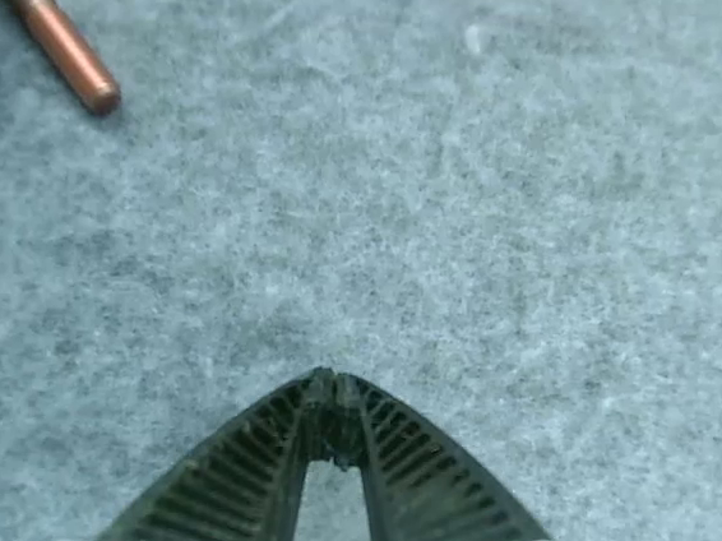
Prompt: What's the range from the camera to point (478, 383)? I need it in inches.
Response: Roughly 5.7 inches from the viewpoint.

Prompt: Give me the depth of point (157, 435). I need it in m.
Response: The depth is 0.134 metres.

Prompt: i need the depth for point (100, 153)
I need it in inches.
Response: I'd say 5.7 inches.

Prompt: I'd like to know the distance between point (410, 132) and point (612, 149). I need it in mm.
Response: Somewhere around 57 millimetres.

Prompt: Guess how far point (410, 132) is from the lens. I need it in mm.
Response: Roughly 154 millimetres.

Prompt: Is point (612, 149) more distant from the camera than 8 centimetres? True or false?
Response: true

